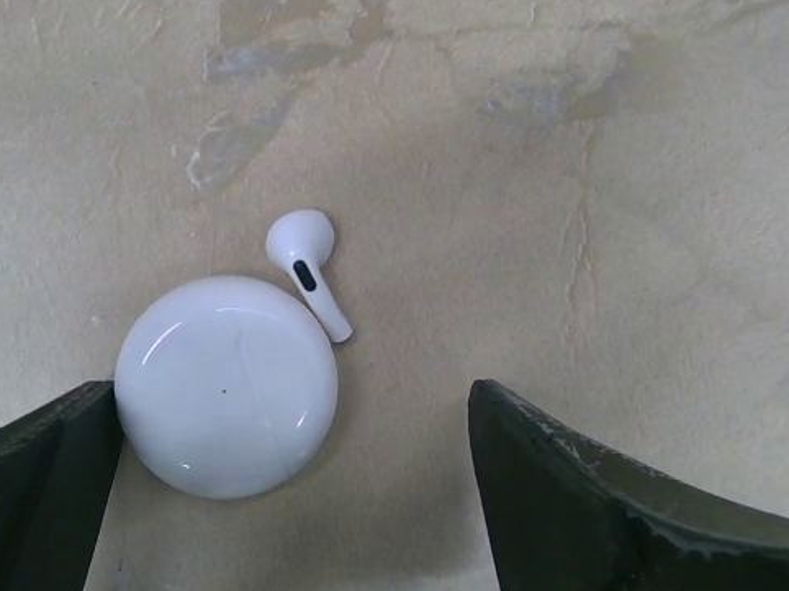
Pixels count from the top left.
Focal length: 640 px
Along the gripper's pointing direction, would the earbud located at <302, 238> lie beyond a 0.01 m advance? yes
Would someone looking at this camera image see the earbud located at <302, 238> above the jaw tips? yes
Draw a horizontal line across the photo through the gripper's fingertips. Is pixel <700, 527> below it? yes
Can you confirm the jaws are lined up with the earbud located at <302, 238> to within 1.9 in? yes
